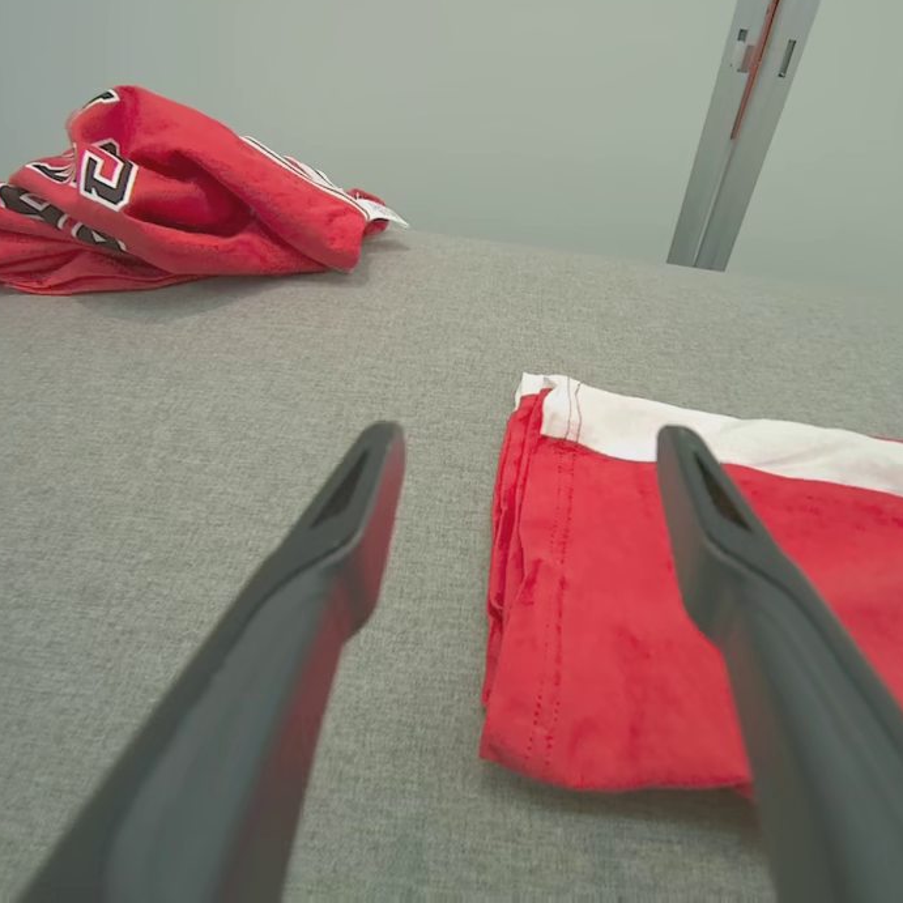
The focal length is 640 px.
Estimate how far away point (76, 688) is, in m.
0.176
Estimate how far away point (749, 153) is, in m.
0.696
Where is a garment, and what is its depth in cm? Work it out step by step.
Position in the image: (171, 201)
Edges: (120, 86), (140, 288)
Span in pixels = √((140 − 120)² + (288 − 86)²) = 203 px
Actual span ≈ 10.1 cm
Distance from the camera = focal length × actual span ÷ span in pixels = 640 × 10.1 ÷ 203 = 31.8 cm
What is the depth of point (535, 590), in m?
0.203
